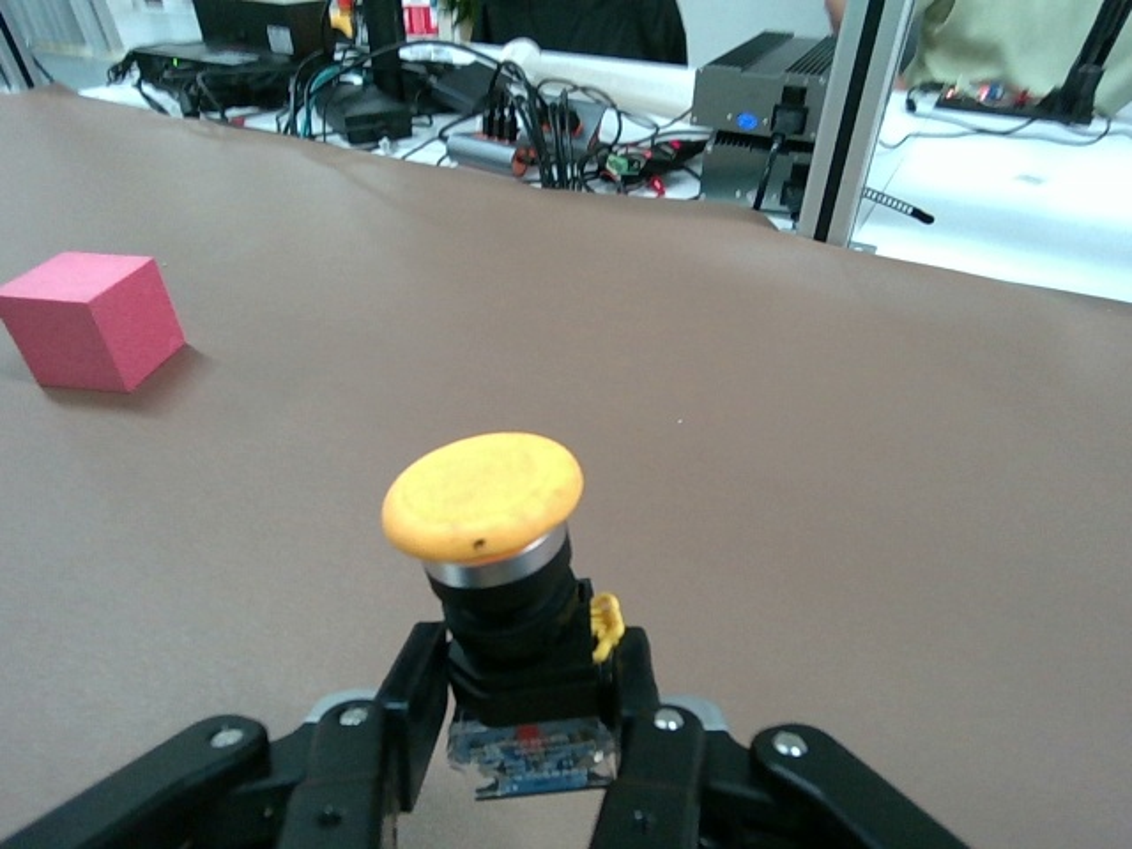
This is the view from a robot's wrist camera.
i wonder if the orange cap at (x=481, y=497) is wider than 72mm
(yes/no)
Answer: No.
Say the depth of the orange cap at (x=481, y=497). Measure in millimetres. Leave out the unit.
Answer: 126
